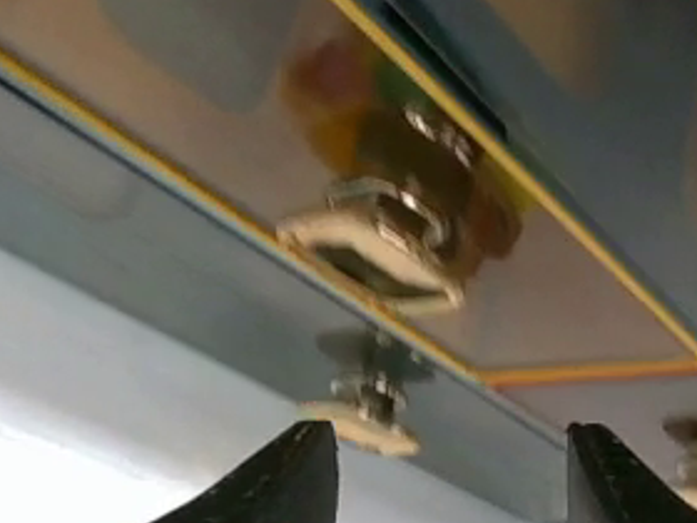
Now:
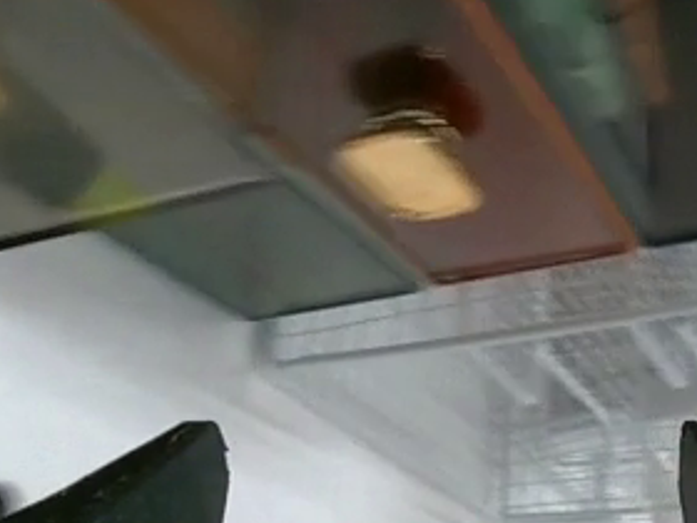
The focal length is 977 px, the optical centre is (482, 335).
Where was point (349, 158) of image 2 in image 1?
hidden
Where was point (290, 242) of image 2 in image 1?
hidden
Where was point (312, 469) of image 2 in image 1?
out of view
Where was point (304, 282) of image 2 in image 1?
hidden
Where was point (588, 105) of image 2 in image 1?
out of view
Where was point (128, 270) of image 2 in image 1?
[459, 495]
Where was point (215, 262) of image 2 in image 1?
[528, 497]
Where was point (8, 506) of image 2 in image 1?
out of view
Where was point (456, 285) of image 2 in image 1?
out of view
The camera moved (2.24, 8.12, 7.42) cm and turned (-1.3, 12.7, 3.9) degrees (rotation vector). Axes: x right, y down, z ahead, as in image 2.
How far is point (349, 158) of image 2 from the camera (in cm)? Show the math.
Same point in image 1: hidden, so can't triangulate
Estimated depth ≈ 23.5 cm
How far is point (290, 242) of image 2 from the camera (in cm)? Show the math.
Same point in image 1: hidden, so can't triangulate
Estimated depth ≈ 30.3 cm
